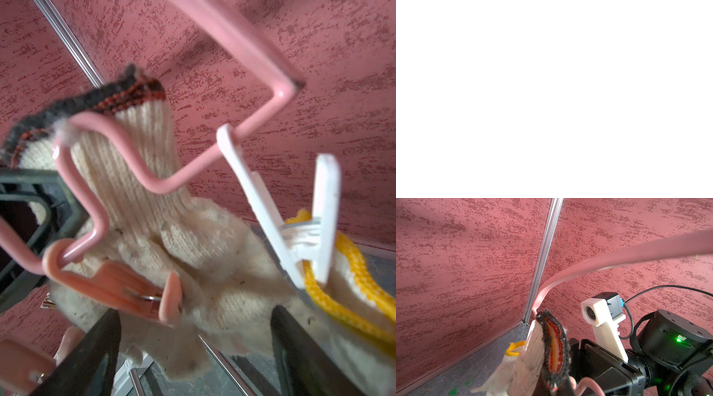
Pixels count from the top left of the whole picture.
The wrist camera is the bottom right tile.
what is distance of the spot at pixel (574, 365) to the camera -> about 7.3 in
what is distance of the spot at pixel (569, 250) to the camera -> about 20.4 in
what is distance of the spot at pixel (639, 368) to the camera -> about 6.4 in
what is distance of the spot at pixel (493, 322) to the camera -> about 21.0 in
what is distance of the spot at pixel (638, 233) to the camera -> about 15.0 in
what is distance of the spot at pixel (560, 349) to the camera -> about 2.7 in
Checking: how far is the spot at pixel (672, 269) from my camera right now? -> about 14.1 in
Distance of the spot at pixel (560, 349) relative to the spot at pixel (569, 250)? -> about 20.1 in
